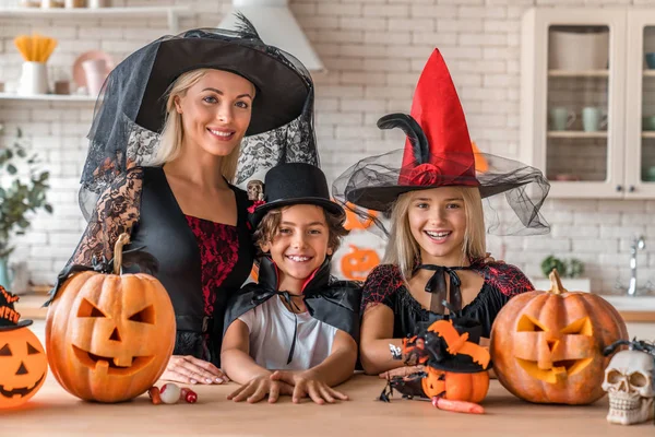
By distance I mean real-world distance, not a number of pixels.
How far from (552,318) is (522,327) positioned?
2.2 inches

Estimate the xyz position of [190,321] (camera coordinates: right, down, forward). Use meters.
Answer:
(-0.35, 0.26, 2.11)

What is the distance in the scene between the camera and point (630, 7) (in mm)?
4660

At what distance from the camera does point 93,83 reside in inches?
175

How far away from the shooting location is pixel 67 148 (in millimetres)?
4723

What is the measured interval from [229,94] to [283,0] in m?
2.37

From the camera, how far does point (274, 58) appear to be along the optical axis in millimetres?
2211

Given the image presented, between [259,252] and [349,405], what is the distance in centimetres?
77

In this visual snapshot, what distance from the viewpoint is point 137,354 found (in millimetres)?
1485

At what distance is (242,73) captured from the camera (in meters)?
2.24

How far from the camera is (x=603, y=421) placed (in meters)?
1.40

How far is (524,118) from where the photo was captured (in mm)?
4633

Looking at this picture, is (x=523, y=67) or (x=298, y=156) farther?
(x=523, y=67)

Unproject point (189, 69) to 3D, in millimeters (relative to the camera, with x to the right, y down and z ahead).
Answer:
(-371, -400, 2223)

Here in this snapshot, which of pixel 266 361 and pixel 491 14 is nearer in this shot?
pixel 266 361

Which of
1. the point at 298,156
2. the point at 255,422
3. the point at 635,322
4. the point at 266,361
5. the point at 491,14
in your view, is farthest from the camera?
the point at 491,14

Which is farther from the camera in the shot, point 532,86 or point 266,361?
point 532,86

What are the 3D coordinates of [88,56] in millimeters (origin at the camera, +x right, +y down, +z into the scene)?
(-1331, -904, 4617)

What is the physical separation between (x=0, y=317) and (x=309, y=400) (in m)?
0.58

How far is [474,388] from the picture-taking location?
148cm

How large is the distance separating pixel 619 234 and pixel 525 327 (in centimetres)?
349

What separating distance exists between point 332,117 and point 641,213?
186 cm

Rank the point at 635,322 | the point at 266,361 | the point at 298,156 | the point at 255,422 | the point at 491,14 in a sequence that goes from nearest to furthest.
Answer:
the point at 255,422 → the point at 266,361 → the point at 298,156 → the point at 635,322 → the point at 491,14
